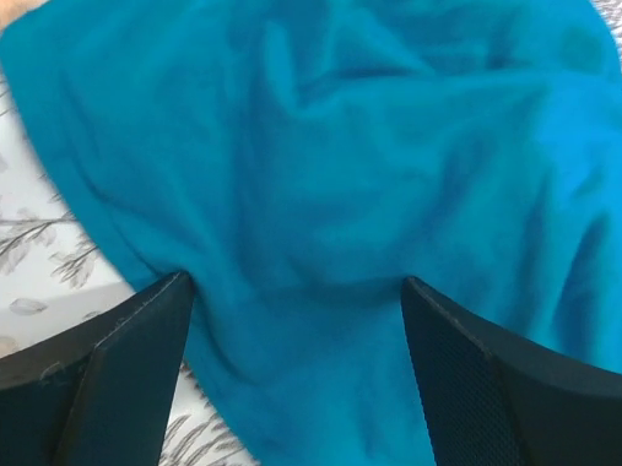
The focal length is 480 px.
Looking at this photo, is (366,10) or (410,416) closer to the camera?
(366,10)

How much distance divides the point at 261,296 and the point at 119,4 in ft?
0.307

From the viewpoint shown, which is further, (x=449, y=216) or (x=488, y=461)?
(x=449, y=216)

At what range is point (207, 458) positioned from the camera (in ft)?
0.541

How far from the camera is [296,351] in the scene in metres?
0.163

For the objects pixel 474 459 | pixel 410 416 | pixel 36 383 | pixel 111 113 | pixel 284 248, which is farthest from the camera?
pixel 410 416

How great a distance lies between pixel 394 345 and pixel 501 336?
0.264 ft

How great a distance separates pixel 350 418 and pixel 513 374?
0.368 feet

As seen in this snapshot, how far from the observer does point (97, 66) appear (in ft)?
0.410

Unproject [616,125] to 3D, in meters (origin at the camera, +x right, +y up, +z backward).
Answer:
(0.108, 0.038, -0.171)

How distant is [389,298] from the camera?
165 millimetres

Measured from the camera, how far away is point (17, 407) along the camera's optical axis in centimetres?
5.9

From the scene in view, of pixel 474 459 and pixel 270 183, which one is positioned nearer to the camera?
pixel 474 459

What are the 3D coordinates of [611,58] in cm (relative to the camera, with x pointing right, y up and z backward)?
(10.3, 6.0, -16.6)

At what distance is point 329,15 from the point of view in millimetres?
134

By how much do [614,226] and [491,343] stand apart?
0.109 meters

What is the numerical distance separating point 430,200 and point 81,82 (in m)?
0.108

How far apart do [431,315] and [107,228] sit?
9.3 cm

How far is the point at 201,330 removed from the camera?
154 mm

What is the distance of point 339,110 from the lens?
0.141 metres

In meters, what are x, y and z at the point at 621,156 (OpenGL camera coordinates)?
(0.111, 0.027, -0.173)

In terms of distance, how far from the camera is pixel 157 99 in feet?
0.428

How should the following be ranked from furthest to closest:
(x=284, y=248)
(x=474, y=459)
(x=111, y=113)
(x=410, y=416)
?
(x=410, y=416)
(x=284, y=248)
(x=111, y=113)
(x=474, y=459)
